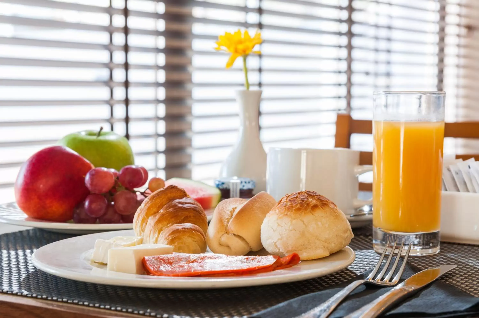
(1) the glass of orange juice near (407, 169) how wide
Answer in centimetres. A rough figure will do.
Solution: 6 centimetres
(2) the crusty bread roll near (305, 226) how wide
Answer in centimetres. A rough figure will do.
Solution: 7 centimetres
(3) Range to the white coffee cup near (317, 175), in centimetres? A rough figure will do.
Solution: 85 centimetres
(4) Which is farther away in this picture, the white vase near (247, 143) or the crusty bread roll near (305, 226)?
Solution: the white vase
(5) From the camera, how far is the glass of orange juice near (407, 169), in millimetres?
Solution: 747 millimetres
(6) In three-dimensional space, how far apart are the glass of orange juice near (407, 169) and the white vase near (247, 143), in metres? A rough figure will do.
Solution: 0.30 metres
